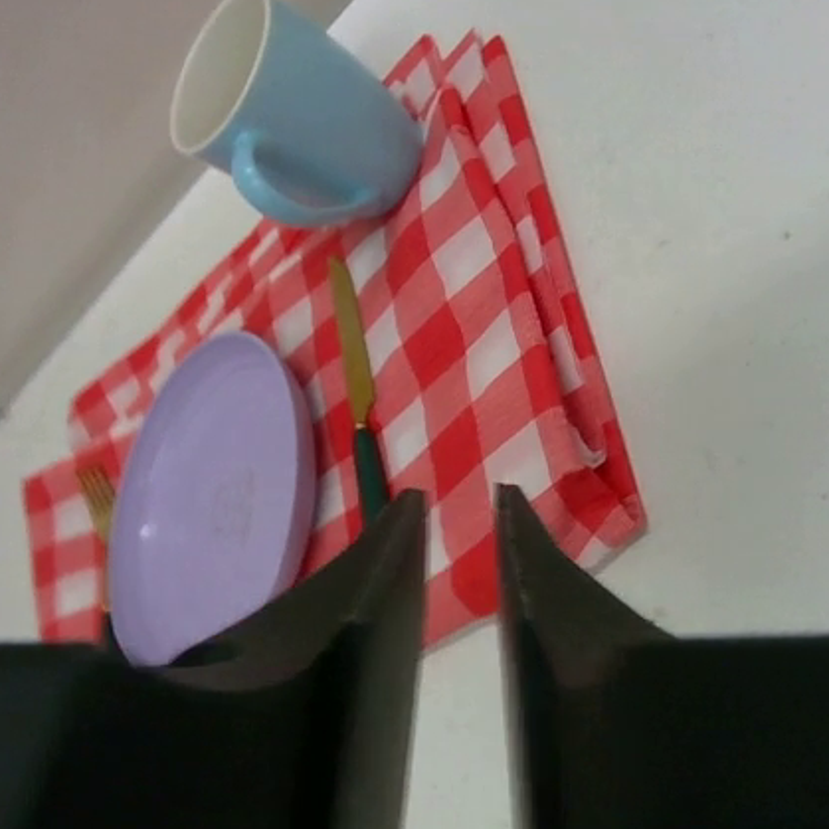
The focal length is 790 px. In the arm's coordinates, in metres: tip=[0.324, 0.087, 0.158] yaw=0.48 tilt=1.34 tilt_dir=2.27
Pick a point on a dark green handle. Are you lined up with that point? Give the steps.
Dark green handle: pixel (372, 485)
Going straight down, the gripper lands at: (767, 579)
Error right in the image ≈ -0.165 m
Error up in the image ≈ 0.059 m
Image right, in the arm's axes = (cos(yaw), sin(yaw)) = (cos(0.48), sin(0.48)) = (0.887, 0.462)
Image up, in the arm's axes = (-sin(yaw), cos(yaw)) = (-0.462, 0.887)
Move = error right * image right + error up * image up = -0.165 * (0.887, 0.462) + 0.059 * (-0.462, 0.887) = (-0.174, -0.024) m
Target = tip + move = (0.324, 0.087) + (-0.174, -0.024) = (0.150, 0.063) m
Length of the move = sqrt((-0.174)^2 + (-0.024)^2) = 0.176 m
Lined up (within 0.02 m)? 0.176 >= 0.02, so no
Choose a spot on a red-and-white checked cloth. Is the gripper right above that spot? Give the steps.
Red-and-white checked cloth: pixel (491, 386)
Going straight down, the gripper lands at: (767, 579)
Error right in the image ≈ -0.091 m
Error up in the image ≈ 0.083 m
Image right, in the arm's axes = (cos(yaw), sin(yaw)) = (cos(0.48), sin(0.48)) = (0.887, 0.462)
Image up, in the arm's axes = (-sin(yaw), cos(yaw)) = (-0.462, 0.887)
Move = error right * image right + error up * image up = -0.091 * (0.887, 0.462) + 0.083 * (-0.462, 0.887) = (-0.119, 0.032) m
Target = tip + move = (0.324, 0.087) + (-0.119, 0.032) = (0.205, 0.119) m
Length of the move = sqrt((-0.119)^2 + 0.032^2) = 0.123 m
Lined up (within 0.02 m)? 0.123 >= 0.02, so no
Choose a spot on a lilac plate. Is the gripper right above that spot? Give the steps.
Lilac plate: pixel (214, 501)
Going straight down, the gripper lands at: (767, 579)
Error right in the image ≈ -0.312 m
Error up in the image ≈ 0.079 m
Image right, in the arm's axes = (cos(yaw), sin(yaw)) = (cos(0.48), sin(0.48)) = (0.887, 0.462)
Image up, in the arm's axes = (-sin(yaw), cos(yaw)) = (-0.462, 0.887)
Move = error right * image right + error up * image up = -0.312 * (0.887, 0.462) + 0.079 * (-0.462, 0.887) = (-0.313, -0.074) m
Target = tip + move = (0.324, 0.087) + (-0.313, -0.074) = (0.011, 0.013) m
Length of the move = sqrt((-0.313)^2 + (-0.074)^2) = 0.322 m
Lined up (within 0.02 m)? 0.322 >= 0.02, so no
